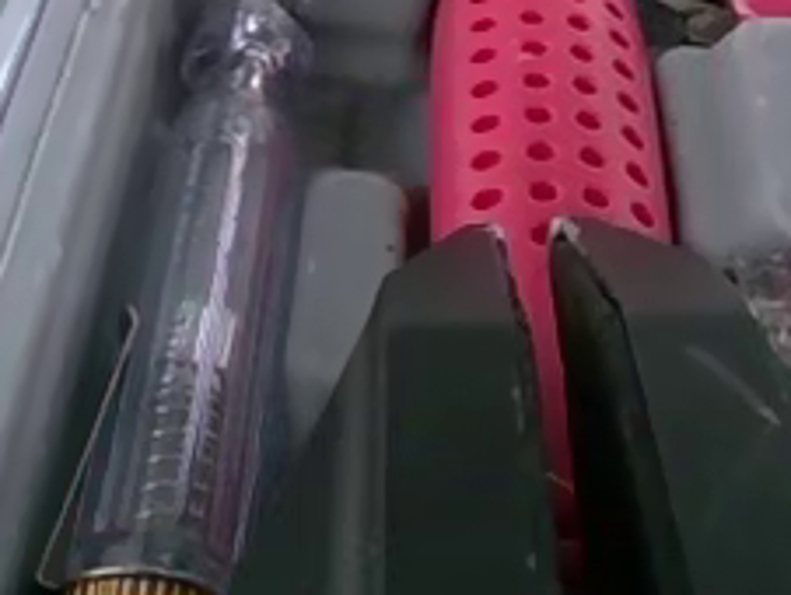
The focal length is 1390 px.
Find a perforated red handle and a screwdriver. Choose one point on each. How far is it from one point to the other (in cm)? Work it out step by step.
Perforated red handle: pixel (544, 103), depth ≈ 12.1 cm
Screwdriver: pixel (176, 460), depth ≈ 9.7 cm
Offset across the image ≈ 3.8 cm
Depth offset = 12.1 - 9.7 = 2.4 cm
Straight-line distance = √(offset across the image² + depth offset²) = √(3.8² + 2.4²) = 4.5 cm
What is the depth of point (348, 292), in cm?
11.3
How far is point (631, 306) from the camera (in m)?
0.079
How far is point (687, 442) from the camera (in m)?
0.067
